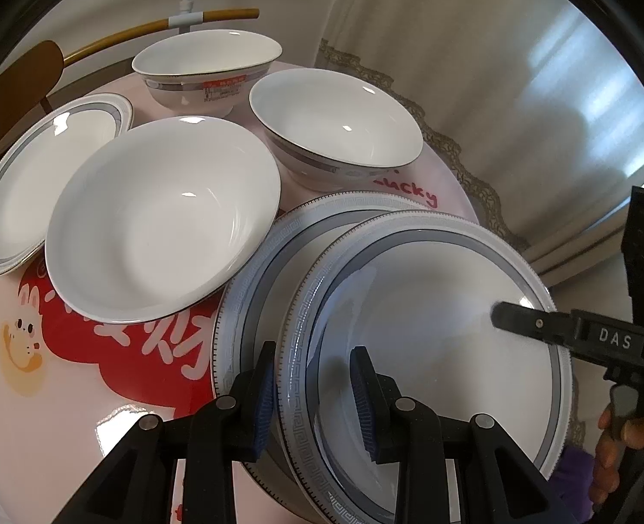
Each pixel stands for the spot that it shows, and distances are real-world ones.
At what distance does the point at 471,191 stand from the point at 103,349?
97.9 centimetres

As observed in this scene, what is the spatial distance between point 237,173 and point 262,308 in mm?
80

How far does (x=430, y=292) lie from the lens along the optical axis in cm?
14.0

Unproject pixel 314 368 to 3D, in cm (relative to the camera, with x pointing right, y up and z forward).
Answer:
(-0.3, -4.2, 10.2)

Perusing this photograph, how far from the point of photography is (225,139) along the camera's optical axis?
0.140m

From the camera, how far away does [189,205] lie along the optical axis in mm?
155

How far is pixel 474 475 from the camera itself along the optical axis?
4.3 cm

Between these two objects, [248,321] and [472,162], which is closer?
[248,321]

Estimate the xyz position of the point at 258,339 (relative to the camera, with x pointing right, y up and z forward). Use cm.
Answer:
(-2.9, -3.5, 11.7)

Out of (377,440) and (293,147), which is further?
(293,147)

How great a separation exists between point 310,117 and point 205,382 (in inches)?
8.45

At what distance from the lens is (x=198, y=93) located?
0.168 meters

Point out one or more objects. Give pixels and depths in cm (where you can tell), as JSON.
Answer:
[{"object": "grey-patterned plate", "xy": [434, 329], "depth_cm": 13.6}, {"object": "wooden chair", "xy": [9, 100]}, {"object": "round table", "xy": [78, 393]}, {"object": "rimmed plate", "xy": [26, 187]}, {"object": "wide white bowl", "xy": [164, 217], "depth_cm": 14.9}]

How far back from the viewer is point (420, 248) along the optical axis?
13.8cm

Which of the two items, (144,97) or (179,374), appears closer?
(179,374)

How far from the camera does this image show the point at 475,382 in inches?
5.10

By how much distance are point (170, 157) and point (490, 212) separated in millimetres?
900

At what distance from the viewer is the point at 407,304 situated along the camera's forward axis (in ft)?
0.444
